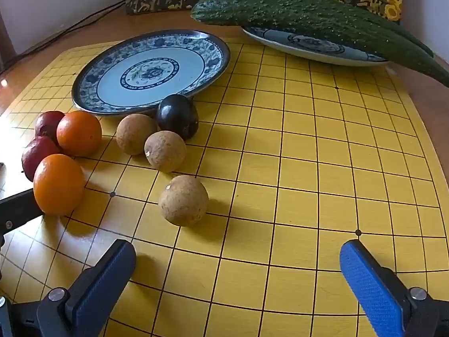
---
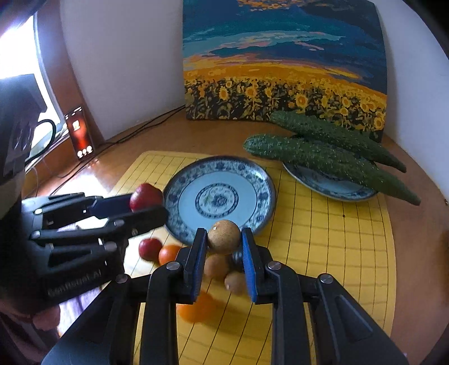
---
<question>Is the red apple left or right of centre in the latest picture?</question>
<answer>left</answer>
